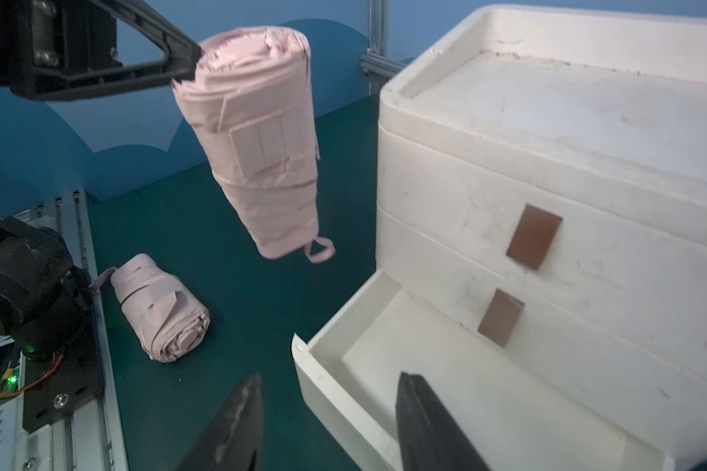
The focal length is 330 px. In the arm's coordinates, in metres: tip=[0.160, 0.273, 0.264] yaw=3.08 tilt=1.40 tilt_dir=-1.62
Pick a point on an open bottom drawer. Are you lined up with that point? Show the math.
Open bottom drawer: at (440, 367)
Spot straight below the gripper: below the image
Offset right in the image ≈ 0.106 m
Offset up in the image ≈ 0.149 m
Image right, in the arm's axes = (cos(yaw), sin(yaw)) = (cos(3.08), sin(3.08)) = (-0.998, 0.062)
Image up, in the arm's axes = (-sin(yaw), cos(yaw)) = (-0.062, -0.998)
Move = offset right * image right + offset up * image up = 0.106 * (-0.998, 0.062) + 0.149 * (-0.062, -0.998) = (-0.115, -0.142) m
New position = tip + move = (0.160, 0.273) + (-0.115, -0.142) = (0.045, 0.131) m
Length of the move = sqrt((-0.115)^2 + (-0.142)^2) = 0.183 m
Lined up (within 0.02 m)? 0.183 >= 0.02, so no
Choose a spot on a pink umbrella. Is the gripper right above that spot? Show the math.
Pink umbrella: at (255, 145)
Spot straight below the gripper: below the image
Offset right in the image ≈ -0.037 m
Offset up in the image ≈ 0.119 m
Image right, in the arm's axes = (cos(yaw), sin(yaw)) = (cos(3.08), sin(3.08)) = (-0.998, 0.062)
Image up, in the arm's axes = (-sin(yaw), cos(yaw)) = (-0.062, -0.998)
Move = offset right * image right + offset up * image up = -0.037 * (-0.998, 0.062) + 0.119 * (-0.062, -0.998) = (0.030, -0.121) m
New position = tip + move = (0.160, 0.273) + (0.030, -0.121) = (0.190, 0.152) m
Length of the move = sqrt(0.030^2 + (-0.121)^2) = 0.125 m
Lined up (within 0.02 m)? 0.125 >= 0.02, so no
